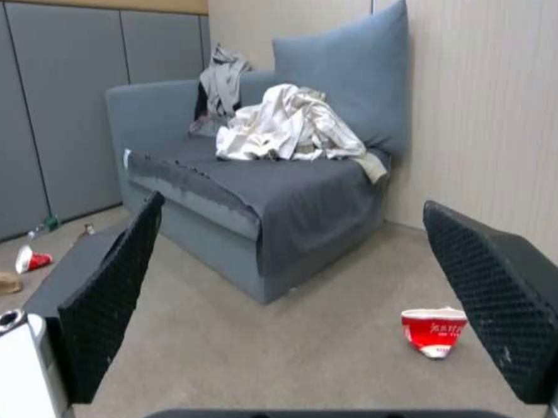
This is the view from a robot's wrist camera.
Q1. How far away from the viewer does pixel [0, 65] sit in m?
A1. 1.39m.

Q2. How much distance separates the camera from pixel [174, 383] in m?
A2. 0.71m.

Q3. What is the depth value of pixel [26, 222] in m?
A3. 1.54m.

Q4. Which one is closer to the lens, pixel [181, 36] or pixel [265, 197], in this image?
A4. Pixel [265, 197].

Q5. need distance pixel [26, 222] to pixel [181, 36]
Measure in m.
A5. 1.18m.

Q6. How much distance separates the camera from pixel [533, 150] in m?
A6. 0.99m.

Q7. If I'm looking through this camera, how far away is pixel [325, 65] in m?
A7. 1.29m.

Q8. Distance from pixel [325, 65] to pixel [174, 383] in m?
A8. 1.05m.

